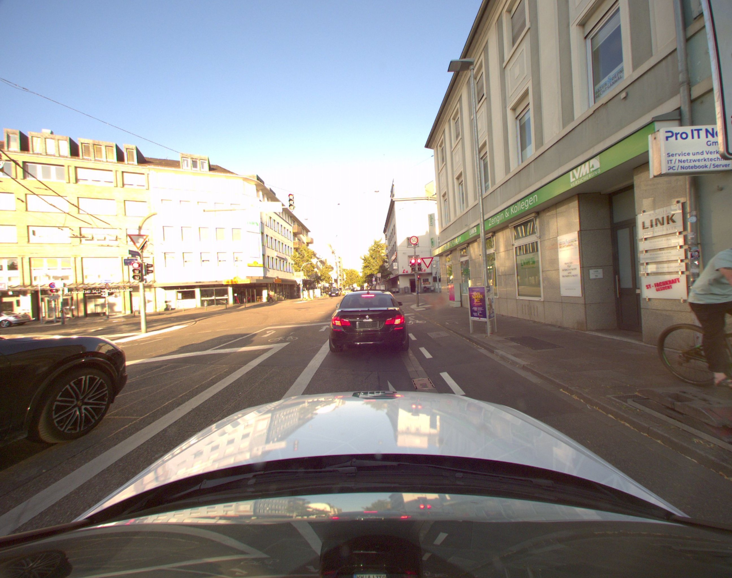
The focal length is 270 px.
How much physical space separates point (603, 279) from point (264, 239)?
38687 millimetres

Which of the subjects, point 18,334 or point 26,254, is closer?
point 18,334

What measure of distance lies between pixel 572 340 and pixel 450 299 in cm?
1035

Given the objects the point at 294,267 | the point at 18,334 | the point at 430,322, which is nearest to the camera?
the point at 18,334

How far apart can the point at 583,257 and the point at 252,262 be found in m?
35.9

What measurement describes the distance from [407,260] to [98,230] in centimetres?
3977

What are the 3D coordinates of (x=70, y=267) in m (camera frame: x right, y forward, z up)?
(-31.34, 28.51, 2.01)

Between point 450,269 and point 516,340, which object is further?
point 450,269

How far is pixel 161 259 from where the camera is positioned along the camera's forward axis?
1243 inches

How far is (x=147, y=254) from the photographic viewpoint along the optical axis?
3106 cm

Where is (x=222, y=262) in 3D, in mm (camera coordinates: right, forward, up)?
(-19967, 36762, 3365)

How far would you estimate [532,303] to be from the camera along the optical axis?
8602 mm

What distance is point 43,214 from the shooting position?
27616mm

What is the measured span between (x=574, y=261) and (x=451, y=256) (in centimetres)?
989

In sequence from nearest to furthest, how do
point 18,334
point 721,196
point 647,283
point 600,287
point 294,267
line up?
1. point 18,334
2. point 721,196
3. point 647,283
4. point 600,287
5. point 294,267

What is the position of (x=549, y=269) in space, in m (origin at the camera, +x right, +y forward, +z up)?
(5.02, 7.71, 0.50)

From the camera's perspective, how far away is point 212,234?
33741 millimetres

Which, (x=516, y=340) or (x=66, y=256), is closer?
(x=516, y=340)

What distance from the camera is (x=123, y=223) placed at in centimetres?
3029

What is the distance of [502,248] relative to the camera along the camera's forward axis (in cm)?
1027

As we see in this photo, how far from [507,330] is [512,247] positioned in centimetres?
339

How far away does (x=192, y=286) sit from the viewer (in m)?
32.7

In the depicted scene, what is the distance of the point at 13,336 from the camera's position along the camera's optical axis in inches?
110
